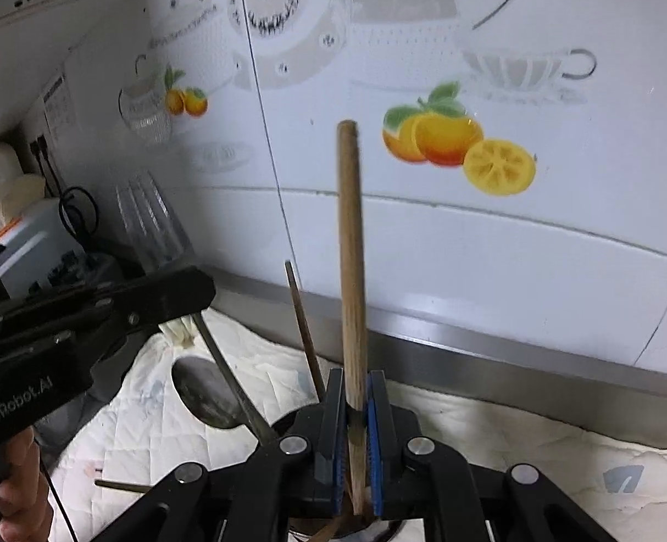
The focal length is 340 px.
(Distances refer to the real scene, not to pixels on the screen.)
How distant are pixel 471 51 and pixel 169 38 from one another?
263 millimetres

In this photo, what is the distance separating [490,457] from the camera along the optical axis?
0.26 metres

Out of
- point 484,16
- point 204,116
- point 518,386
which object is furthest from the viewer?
point 204,116

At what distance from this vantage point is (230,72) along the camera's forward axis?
0.23m

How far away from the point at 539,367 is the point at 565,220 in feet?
0.39

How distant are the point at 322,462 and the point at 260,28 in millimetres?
263

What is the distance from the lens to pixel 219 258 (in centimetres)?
39.4

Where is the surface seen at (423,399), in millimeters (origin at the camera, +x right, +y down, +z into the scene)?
(86, 124, 301)

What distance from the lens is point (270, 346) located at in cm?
37.3

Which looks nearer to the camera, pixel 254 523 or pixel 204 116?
pixel 254 523

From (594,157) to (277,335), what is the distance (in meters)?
0.34

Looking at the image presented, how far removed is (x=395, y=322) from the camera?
0.956ft

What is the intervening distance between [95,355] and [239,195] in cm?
24.6

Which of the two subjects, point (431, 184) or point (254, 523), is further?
point (431, 184)

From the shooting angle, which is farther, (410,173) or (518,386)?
(518,386)

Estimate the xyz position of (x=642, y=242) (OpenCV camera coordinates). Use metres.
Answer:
(0.201, -0.022, 0.151)

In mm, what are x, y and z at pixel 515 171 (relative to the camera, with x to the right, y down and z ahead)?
(111, -63, 180)

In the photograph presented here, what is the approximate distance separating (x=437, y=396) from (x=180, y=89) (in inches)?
15.08

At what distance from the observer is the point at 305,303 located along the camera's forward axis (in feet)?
1.09

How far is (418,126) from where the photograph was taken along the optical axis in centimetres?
19.5

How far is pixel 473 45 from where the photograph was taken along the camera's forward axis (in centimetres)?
14.8

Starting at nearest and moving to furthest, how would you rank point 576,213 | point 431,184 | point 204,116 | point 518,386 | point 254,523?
point 254,523, point 576,213, point 431,184, point 518,386, point 204,116

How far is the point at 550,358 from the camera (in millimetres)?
227
